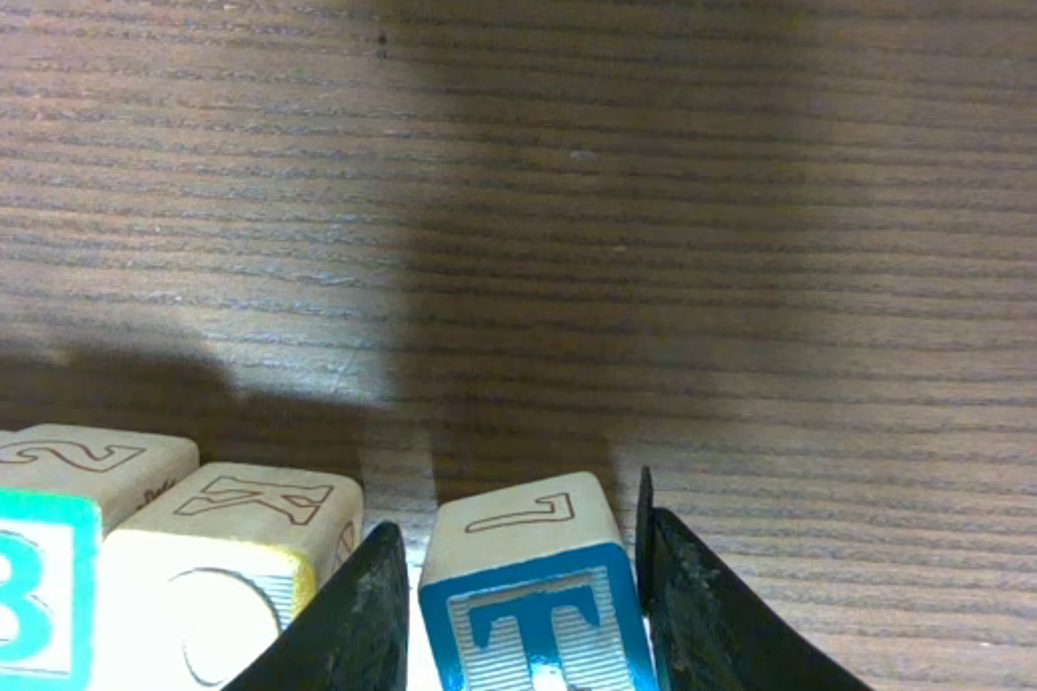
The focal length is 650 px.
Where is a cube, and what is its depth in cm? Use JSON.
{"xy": [0, 504], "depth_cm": 8.7}
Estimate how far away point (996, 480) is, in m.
0.118
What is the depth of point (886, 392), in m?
0.115
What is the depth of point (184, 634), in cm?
8.7
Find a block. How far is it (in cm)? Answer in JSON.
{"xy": [528, 594], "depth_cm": 8.5}
